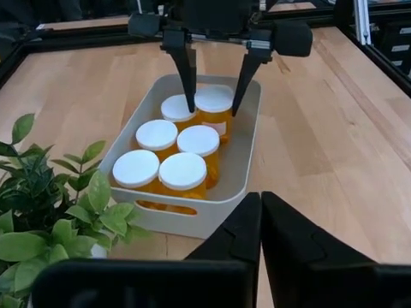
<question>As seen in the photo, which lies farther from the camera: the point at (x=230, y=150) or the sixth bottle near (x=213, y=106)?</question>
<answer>The point at (x=230, y=150) is farther.</answer>
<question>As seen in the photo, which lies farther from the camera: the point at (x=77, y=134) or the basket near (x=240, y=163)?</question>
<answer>The point at (x=77, y=134) is farther.</answer>
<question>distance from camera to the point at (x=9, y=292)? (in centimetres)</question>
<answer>Looks like 14.8 centimetres.</answer>
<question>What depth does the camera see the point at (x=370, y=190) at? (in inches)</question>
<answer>It's roughly 11.4 inches from the lens.</answer>
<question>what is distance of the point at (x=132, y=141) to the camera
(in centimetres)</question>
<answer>Maybe 29.1 centimetres.</answer>
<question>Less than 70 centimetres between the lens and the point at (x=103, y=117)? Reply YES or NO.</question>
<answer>YES</answer>
